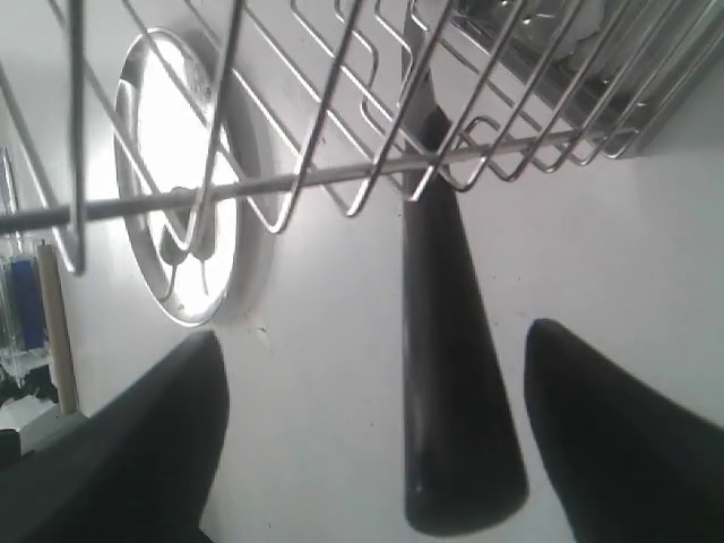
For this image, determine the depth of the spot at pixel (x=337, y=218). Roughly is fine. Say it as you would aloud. Thirty-four centimetres.
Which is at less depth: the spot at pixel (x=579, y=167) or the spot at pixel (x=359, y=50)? The spot at pixel (x=579, y=167).
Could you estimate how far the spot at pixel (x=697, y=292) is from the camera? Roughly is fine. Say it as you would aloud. Twenty centimetres.
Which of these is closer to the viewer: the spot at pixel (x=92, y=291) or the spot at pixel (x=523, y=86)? The spot at pixel (x=523, y=86).
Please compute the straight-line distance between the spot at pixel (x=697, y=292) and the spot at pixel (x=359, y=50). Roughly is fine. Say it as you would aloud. Twenty-one centimetres.
